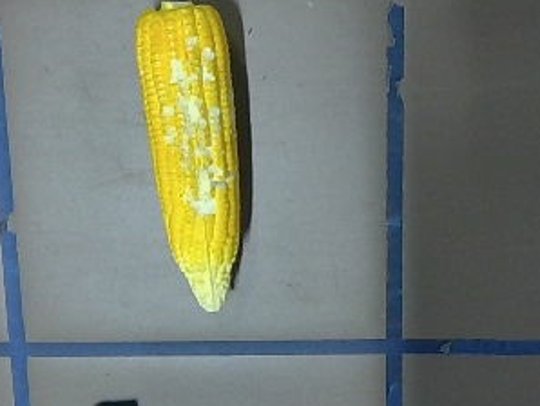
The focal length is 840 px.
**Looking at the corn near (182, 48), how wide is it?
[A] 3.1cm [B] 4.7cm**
[B]

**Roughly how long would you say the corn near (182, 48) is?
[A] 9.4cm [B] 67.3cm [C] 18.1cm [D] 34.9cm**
[C]

